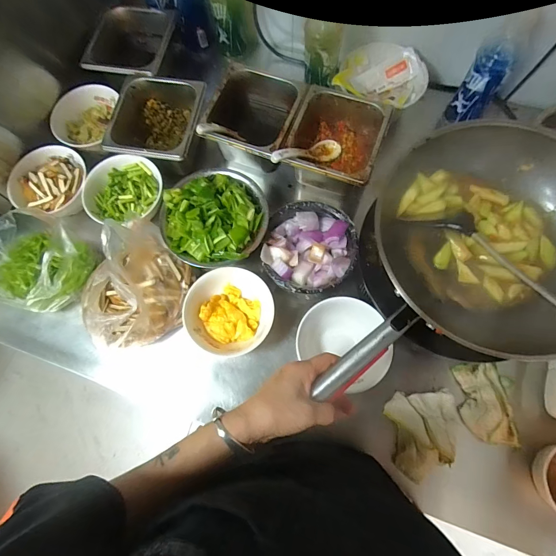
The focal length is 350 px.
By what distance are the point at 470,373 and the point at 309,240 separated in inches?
13.51

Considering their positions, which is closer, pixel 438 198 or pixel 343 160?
pixel 438 198

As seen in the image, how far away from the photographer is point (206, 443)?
331 mm

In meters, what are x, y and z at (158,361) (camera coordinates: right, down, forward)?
(-0.517, 0.362, 1.476)

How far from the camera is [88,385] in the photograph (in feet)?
4.491

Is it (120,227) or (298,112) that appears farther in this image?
(298,112)

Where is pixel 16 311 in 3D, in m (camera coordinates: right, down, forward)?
(-0.472, 0.060, 0.616)

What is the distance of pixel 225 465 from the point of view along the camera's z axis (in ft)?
1.087

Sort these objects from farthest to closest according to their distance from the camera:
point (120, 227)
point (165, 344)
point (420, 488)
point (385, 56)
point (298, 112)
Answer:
1. point (165, 344)
2. point (420, 488)
3. point (385, 56)
4. point (298, 112)
5. point (120, 227)

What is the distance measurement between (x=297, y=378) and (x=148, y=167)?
0.477 m

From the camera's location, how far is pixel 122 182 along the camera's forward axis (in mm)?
638

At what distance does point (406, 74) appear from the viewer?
70.5 centimetres

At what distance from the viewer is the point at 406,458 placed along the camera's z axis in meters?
0.525

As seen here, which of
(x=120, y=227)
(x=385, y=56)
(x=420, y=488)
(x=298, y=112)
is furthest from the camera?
(x=420, y=488)

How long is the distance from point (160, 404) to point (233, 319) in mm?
1112

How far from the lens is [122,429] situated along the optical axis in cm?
140.7

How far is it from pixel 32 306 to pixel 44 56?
492mm

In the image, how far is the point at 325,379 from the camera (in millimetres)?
397

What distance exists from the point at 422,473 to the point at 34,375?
150.7 centimetres

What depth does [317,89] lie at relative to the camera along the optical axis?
0.641 meters

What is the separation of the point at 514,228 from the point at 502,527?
59.7 cm

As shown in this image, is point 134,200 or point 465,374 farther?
point 134,200

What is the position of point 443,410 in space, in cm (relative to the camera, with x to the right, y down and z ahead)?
(25.8, 20.8, 53.9)
